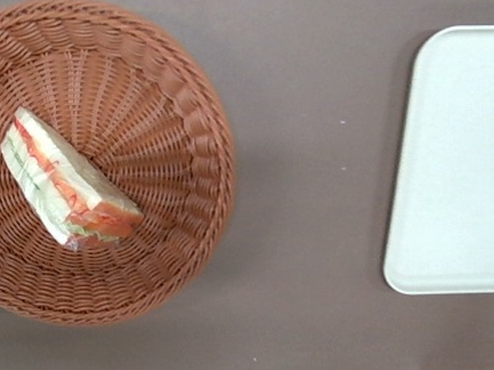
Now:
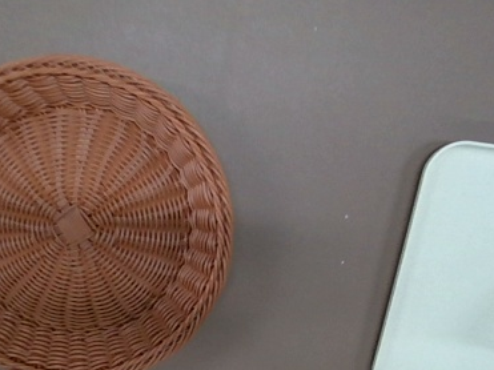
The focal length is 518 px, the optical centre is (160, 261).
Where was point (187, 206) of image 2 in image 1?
[185, 135]
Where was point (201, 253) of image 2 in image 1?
[206, 179]
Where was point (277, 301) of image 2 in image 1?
[285, 215]
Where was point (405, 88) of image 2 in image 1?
out of view
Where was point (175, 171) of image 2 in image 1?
[168, 101]
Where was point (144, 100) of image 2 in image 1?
[128, 33]
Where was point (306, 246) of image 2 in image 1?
[307, 158]
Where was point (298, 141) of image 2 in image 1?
[287, 52]
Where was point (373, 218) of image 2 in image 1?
[369, 120]
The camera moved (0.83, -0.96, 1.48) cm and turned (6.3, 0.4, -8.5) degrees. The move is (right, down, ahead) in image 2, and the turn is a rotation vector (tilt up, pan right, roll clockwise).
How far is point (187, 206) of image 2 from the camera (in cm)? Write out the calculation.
Match in image 1: (185, 135)
Lens distortion: small
Corrected for the turn = (185, 135) rotated by (-6.3, -0.4, 8.5) degrees = (195, 198)
Shift in x = 195 - 187 = 8 px, too small to triangulate
Estimated depth ≈ 48.3 cm
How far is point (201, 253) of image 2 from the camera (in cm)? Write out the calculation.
Match in image 1: (206, 179)
Lens distortion: small
Corrected for the turn = (206, 179) rotated by (-6.3, -0.4, 8.5) degrees = (209, 244)
Shift in y = 244 - 253 = -9 px, too small to triangulate
Estimated depth ≈ 47.2 cm
